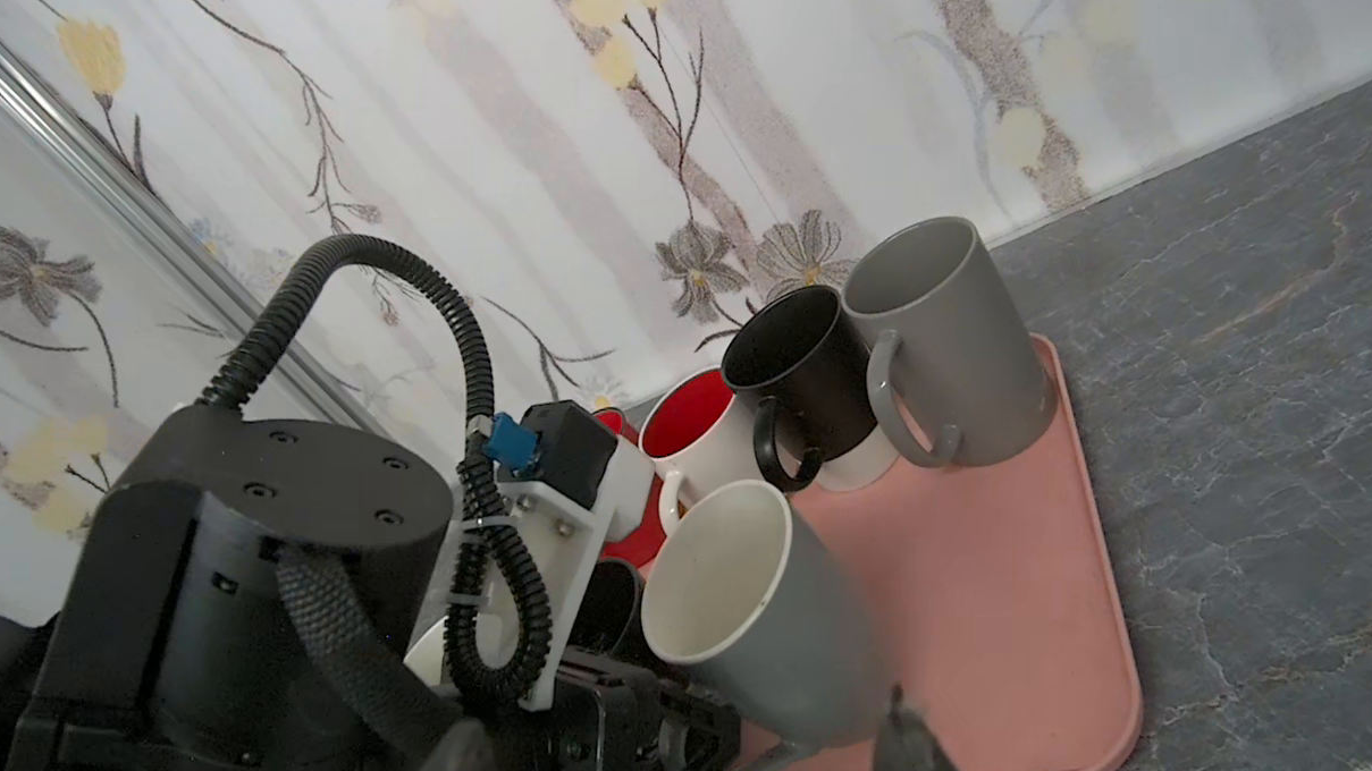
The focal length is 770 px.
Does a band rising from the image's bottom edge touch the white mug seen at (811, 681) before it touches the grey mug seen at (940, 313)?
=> yes
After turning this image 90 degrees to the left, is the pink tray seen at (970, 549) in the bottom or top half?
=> top
